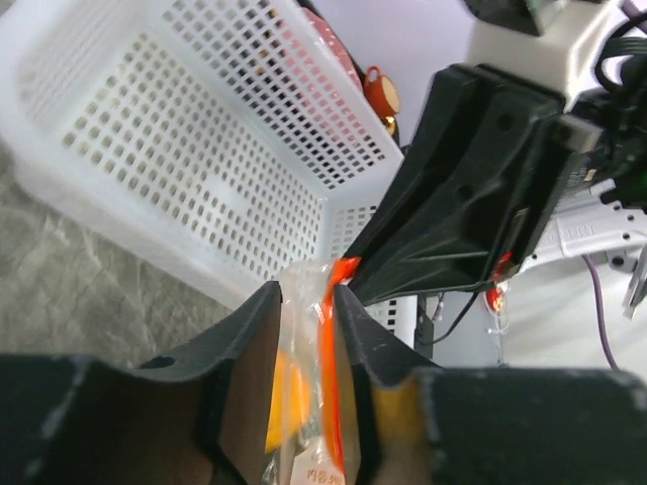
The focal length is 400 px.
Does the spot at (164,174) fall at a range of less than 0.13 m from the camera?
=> no
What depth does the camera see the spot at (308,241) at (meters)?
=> about 0.440 m
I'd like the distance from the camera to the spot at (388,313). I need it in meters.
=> about 0.387 m
